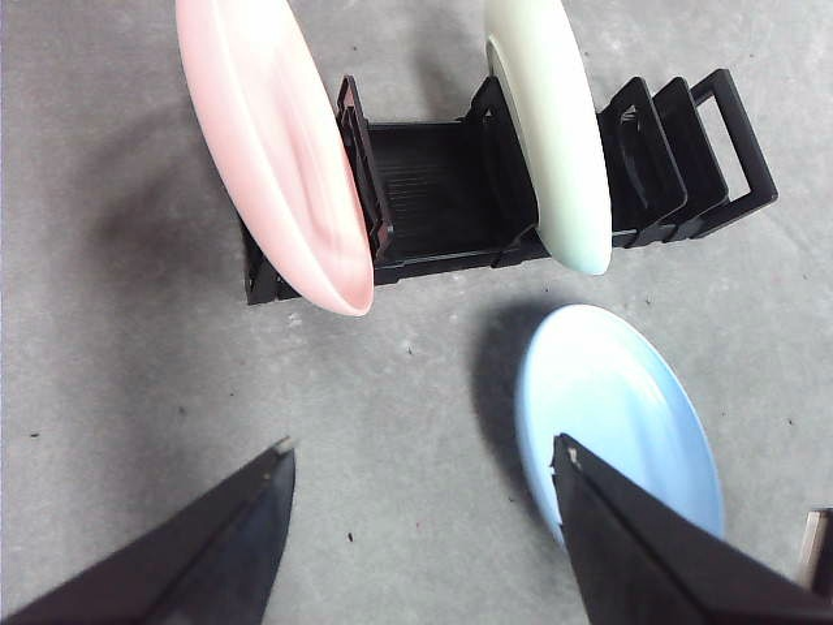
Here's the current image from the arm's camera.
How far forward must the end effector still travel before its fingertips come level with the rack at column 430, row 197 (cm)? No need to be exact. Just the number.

33

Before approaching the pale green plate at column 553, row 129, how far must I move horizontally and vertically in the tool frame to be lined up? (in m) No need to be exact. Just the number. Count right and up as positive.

+0.06, +0.05

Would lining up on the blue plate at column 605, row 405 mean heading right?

yes

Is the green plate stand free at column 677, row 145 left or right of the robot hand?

right

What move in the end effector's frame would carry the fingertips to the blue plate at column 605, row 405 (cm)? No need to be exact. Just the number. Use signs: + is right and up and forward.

+13, -15, +29

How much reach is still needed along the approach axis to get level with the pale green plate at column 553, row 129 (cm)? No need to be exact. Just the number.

20

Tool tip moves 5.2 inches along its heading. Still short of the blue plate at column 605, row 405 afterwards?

yes

